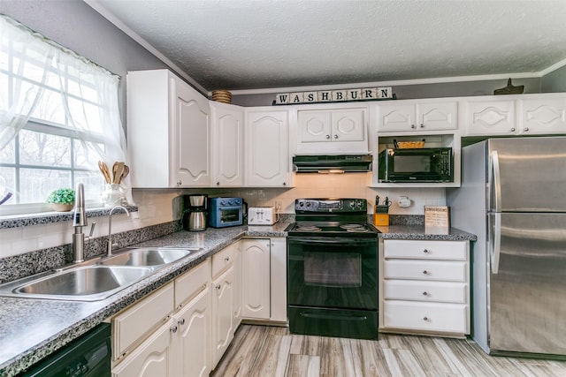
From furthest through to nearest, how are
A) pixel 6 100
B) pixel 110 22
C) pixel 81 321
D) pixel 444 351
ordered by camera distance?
pixel 444 351, pixel 110 22, pixel 6 100, pixel 81 321

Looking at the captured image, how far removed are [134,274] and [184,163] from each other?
3.03 ft

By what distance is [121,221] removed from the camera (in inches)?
73.9

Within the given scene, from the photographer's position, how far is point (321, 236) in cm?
239

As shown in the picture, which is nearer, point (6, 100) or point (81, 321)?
point (81, 321)

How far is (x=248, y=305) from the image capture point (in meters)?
2.54

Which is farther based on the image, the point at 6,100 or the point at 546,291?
the point at 546,291

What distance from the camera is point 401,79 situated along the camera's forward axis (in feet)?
9.41

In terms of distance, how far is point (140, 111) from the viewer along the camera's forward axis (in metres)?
1.94

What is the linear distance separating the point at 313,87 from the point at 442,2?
4.91 feet

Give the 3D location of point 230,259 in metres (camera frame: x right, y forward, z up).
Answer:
(-0.41, 2.23, -0.56)

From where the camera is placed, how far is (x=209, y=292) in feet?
5.93

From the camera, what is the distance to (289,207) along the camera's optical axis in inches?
122

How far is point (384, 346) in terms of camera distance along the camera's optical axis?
88.7 inches

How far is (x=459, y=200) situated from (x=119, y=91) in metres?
2.89

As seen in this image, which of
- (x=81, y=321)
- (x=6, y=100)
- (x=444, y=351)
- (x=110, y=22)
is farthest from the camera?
(x=444, y=351)

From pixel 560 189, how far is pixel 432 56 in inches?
53.4

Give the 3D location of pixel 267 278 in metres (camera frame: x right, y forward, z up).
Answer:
(-0.14, 2.51, -0.80)

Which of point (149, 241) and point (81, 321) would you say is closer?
point (81, 321)

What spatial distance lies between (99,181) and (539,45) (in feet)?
11.0

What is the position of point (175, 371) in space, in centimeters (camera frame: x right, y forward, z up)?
(-52, 138, -89)

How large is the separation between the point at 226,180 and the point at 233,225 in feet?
1.48

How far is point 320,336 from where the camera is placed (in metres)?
2.40
